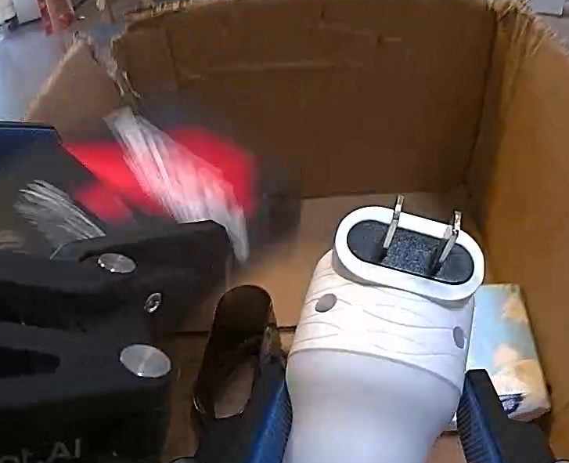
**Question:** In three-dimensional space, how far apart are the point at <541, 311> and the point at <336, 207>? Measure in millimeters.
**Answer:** Around 155 mm

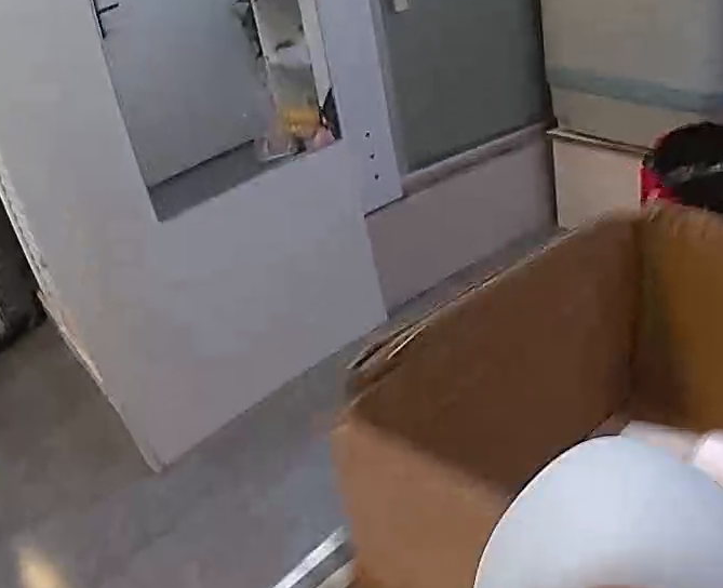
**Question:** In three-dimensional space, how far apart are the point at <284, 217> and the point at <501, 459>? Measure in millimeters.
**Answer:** Around 978 mm

